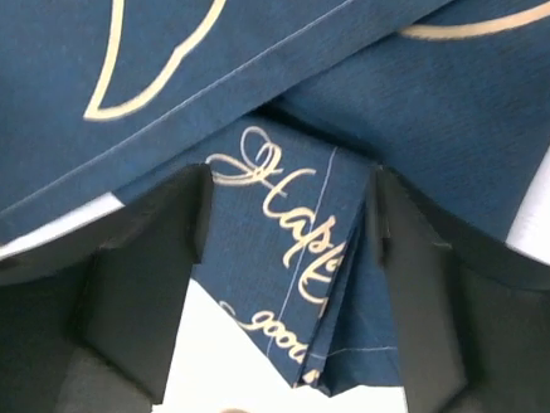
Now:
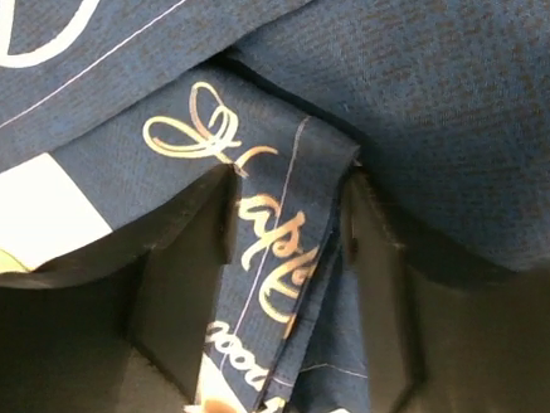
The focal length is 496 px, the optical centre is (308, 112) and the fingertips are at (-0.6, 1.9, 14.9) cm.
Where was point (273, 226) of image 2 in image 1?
[309, 230]
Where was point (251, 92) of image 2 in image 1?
[292, 131]
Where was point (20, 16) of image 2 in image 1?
[115, 80]
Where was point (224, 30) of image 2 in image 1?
[273, 86]
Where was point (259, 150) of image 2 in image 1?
[300, 173]
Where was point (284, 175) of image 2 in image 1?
[319, 190]
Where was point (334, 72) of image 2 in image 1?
[352, 110]
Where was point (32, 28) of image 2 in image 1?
[121, 88]
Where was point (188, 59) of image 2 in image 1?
[242, 108]
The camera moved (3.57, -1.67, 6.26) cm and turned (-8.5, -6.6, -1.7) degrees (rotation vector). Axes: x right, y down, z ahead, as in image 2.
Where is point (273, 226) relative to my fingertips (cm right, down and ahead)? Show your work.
In image 1: (309, 230)
Lens distortion: small
Corrected for the turn = (309, 230) rotated by (8.5, 6.6, 1.7) degrees = (363, 156)
Disparity in x = 363 - 273 = 90 px
Pixels from centre = 363 - 308 = 55 px
Depth = (focal length · move right - pixels from centre · move ahead) / disparity = (496 · 3.57 - 55 · 6.26) / 90 = (1770.72 - 344.3) / 90 = 1426.42 / 90 = 15.8 cm
Right of the camera = (x - centre x) · depth / focal length = (273 - 308) · 15.8 / 496 = -1.1 cm
Down from the camera = (y - centre y) · depth / focal length = (226 - 112) · 15.8 / 496 = 3.6 cm
From the fingertips = (right, down, depth) - fingertips = (-1.1, 3.6, 15.8) - (-0.6, 1.9, 14.9) = (-0.5, 1.7, 0.9) cm
Between the fingers? no
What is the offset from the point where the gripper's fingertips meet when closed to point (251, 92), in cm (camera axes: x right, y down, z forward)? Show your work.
In image 1: (292, 131)
Lens distortion: small
Corrected for the turn = (292, 131) rotated by (8.5, 6.6, 1.7) degrees = (350, 57)
Disparity in x = 350 - 251 = 99 px
Pixels from centre = 350 - 308 = 42 px
Depth = (focal length · move right - pixels from centre · move ahead) / disparity = (496 · 3.57 - 42 · 6.26) / 99 = (1770.72 - 262.92) / 99 = 1507.8 / 99 = 15.2 cm
Right of the camera = (x - centre x) · depth / focal length = (251 - 308) · 15.2 / 496 = -1.7 cm
Down from the camera = (y - centre y) · depth / focal length = (92 - 112) · 15.2 / 496 = -0.6 cm
From the fingertips = (right, down, depth) - fingertips = (-1.7, -0.6, 15.2) - (-0.6, 1.9, 14.9) = (-1.1, -2.5, 0.3) cm
Between the fingers? no
